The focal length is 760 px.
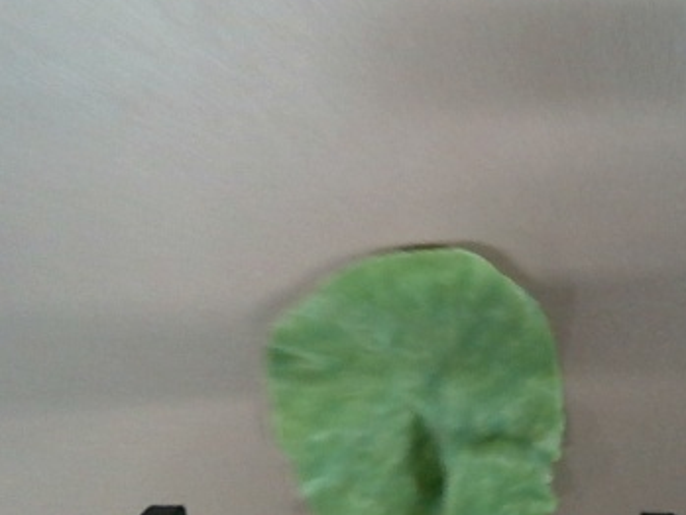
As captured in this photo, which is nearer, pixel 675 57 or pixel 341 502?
pixel 675 57

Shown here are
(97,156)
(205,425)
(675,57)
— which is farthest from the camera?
(205,425)

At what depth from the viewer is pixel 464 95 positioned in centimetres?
23.0

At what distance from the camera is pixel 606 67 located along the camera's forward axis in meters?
0.223

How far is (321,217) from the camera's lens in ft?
0.806

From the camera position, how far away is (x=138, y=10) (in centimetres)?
23.2

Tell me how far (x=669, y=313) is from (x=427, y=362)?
0.084m

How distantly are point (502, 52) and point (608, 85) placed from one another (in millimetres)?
34

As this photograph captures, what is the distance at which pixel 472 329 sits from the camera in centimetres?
24.8

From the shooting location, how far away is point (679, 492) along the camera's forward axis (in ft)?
0.870

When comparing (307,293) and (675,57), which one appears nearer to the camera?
(675,57)

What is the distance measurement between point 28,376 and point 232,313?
7.3 centimetres

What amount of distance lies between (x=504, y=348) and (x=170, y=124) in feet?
0.416

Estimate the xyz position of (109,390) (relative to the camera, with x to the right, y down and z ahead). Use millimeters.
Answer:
(-78, 45, 271)

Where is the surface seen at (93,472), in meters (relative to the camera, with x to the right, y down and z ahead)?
(-0.086, 0.075, 0.282)

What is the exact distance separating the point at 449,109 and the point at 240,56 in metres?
0.064

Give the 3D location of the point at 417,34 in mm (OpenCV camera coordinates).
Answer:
(22, -66, 226)

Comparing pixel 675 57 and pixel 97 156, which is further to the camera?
pixel 97 156

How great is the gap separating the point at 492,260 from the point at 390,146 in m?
0.050

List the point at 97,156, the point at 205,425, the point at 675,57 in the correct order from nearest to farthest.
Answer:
1. the point at 675,57
2. the point at 97,156
3. the point at 205,425

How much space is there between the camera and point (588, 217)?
237 mm

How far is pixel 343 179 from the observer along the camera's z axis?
241 millimetres

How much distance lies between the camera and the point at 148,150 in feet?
0.801
